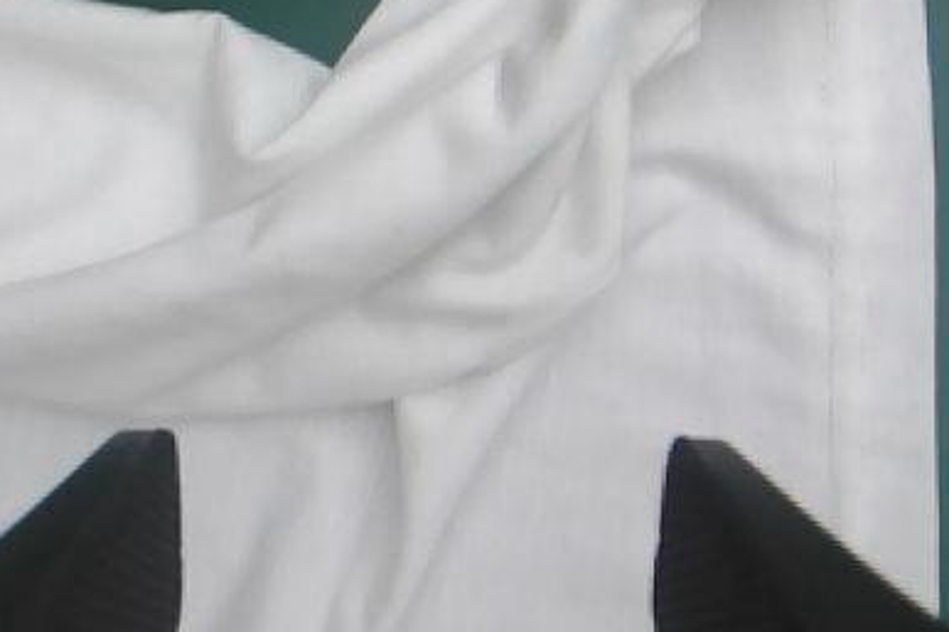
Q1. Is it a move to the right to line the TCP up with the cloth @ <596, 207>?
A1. Yes.

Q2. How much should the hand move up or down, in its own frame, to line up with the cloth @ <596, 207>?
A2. Down 2.6 cm.

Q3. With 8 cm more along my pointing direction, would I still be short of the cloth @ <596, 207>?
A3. Yes.

